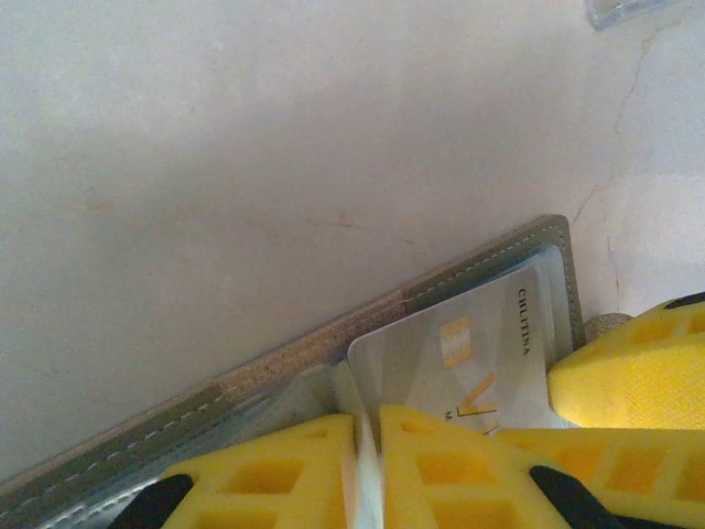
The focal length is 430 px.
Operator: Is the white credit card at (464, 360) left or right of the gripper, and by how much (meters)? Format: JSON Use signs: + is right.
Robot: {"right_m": 0.022}
